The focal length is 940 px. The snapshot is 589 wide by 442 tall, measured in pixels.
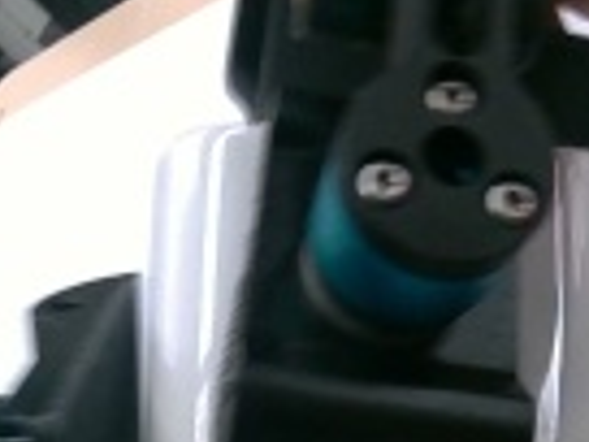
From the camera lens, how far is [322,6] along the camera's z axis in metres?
0.11

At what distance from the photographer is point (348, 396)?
77mm

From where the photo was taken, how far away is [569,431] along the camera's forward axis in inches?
3.43

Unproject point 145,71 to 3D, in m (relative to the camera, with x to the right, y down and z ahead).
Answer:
(-0.081, -0.079, 0.524)

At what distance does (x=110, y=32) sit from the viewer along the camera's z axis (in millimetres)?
601

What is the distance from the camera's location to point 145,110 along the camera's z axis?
48.9cm

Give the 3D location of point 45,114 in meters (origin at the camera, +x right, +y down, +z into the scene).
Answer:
(-0.149, -0.062, 0.575)

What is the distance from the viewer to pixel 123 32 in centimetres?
58.5

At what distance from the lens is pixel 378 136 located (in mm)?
76

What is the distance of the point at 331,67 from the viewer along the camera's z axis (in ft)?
0.32

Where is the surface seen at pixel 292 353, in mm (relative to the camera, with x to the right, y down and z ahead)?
(0, 11, 79)

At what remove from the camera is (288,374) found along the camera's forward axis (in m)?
0.08
